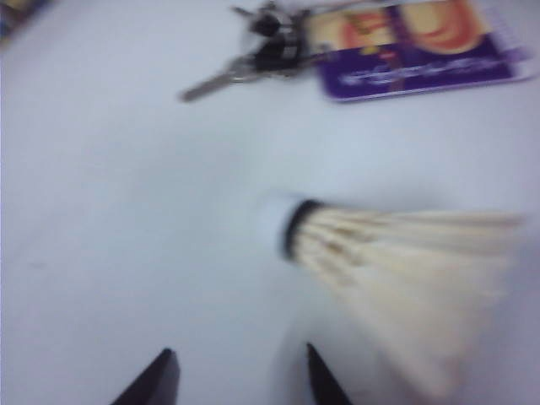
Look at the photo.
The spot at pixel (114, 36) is zero millimetres above the table.
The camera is one hundred forty-five millimetres above the table.
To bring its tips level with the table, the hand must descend forty-five millimetres.
